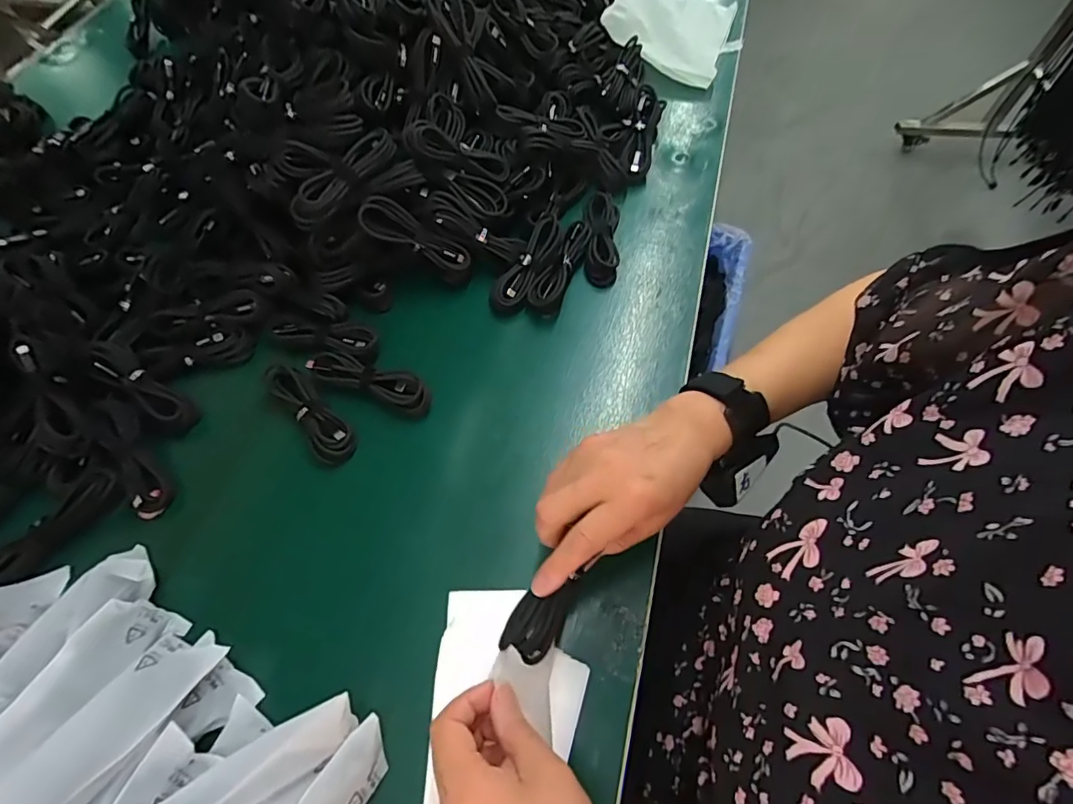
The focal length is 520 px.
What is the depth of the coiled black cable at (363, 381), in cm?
47.2
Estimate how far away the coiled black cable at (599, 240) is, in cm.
55.4
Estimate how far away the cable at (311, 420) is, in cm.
45.7
